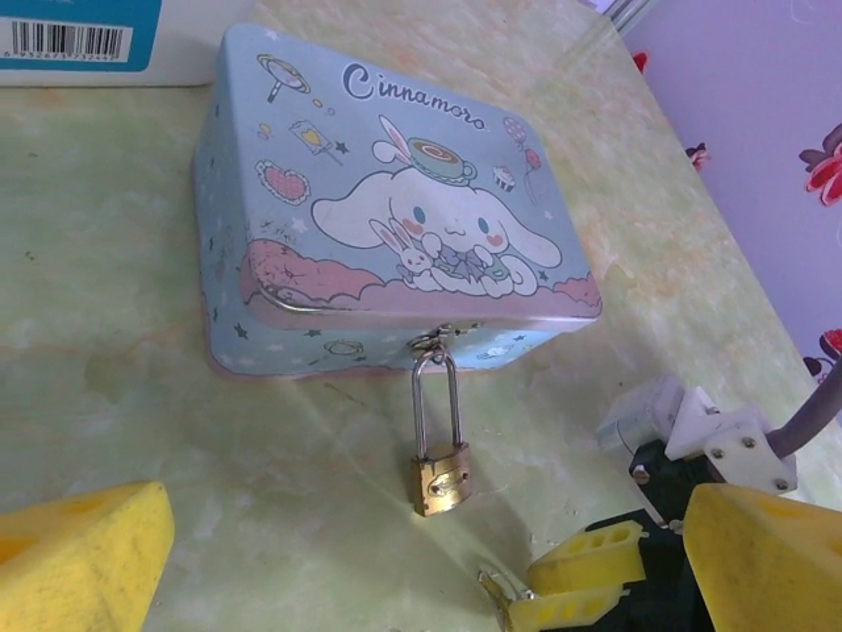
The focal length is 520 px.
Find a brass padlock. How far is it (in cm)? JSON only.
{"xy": [440, 468], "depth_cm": 22.9}
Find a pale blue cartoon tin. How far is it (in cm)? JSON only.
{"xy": [378, 207], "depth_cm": 20.1}
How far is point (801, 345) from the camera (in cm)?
62.2
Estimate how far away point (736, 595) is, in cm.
8.1
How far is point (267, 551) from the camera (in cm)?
19.5
